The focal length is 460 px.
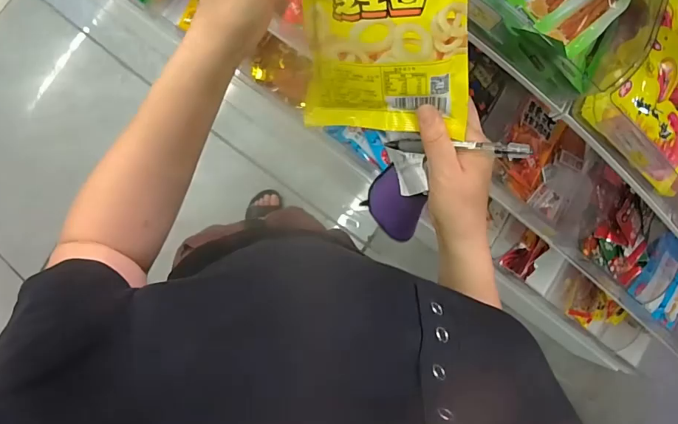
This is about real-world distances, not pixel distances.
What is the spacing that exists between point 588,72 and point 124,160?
515 mm

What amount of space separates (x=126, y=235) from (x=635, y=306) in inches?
39.09

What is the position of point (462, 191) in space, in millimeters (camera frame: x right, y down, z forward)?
(102, -16, 364)

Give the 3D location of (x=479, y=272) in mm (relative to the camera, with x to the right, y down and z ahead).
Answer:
(123, 55, 384)

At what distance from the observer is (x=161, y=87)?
288mm

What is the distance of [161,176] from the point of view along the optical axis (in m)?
0.316

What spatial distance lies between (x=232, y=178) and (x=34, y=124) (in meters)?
0.632

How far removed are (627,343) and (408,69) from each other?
3.942ft

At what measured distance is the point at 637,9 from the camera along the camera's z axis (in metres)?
0.450

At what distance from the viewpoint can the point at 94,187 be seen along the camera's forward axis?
307 mm

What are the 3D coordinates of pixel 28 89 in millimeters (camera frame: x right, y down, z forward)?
(-952, -354, 1119)

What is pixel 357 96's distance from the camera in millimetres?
355

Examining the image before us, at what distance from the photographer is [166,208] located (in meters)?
0.334

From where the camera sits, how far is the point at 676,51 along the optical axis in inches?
17.65

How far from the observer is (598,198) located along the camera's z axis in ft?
2.573

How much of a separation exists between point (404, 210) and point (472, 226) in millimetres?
190

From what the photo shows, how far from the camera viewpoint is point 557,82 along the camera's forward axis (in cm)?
47.8
